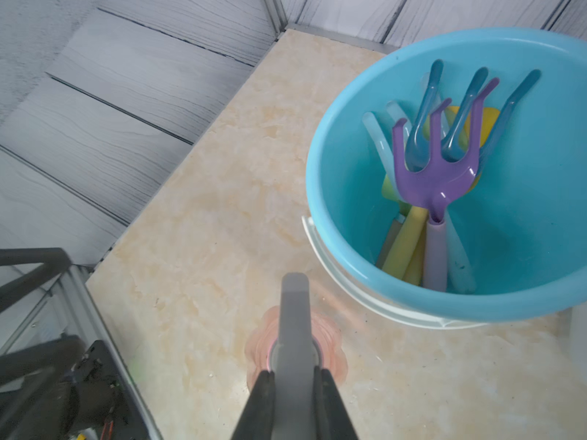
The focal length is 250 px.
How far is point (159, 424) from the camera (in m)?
0.376
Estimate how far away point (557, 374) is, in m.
0.250
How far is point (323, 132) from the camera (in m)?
0.219
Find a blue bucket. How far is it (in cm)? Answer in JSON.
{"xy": [552, 222], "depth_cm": 20.1}
